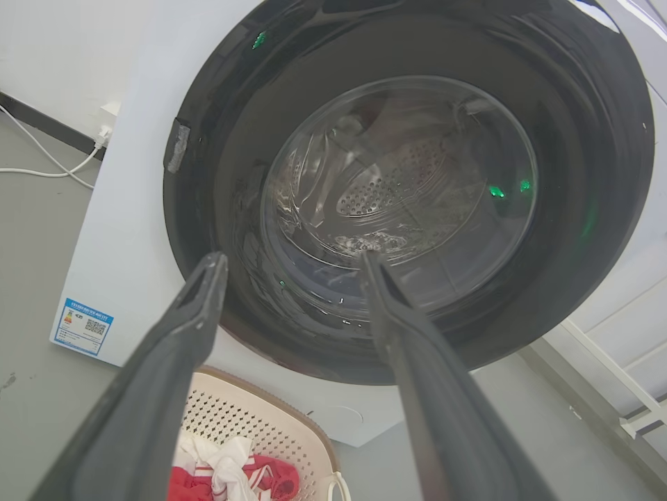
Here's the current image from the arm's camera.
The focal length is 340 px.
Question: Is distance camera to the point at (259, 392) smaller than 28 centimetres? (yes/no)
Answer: no

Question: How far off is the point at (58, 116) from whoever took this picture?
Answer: 86.5 centimetres

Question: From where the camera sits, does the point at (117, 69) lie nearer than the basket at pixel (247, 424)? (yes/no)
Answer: no

